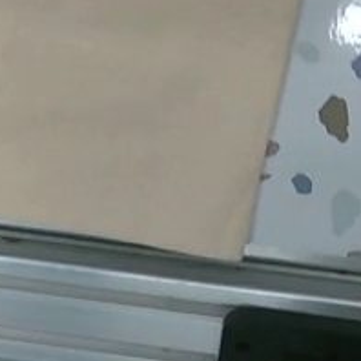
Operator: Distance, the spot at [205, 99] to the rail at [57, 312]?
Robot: 12.7 cm
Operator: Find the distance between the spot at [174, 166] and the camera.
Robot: 29.2 cm
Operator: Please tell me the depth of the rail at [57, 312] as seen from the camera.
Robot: 33.4 cm
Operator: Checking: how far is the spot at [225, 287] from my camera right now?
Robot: 31.8 cm
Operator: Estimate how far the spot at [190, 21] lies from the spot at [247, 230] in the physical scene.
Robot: 9.1 cm
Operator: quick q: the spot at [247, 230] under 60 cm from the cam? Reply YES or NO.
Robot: YES
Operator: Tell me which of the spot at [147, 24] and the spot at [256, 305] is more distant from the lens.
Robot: the spot at [256, 305]
